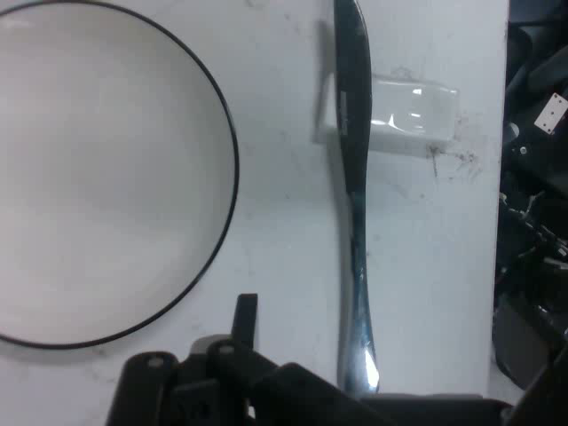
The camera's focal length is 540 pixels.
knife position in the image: (353, 214)
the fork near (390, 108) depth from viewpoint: Fork not found.
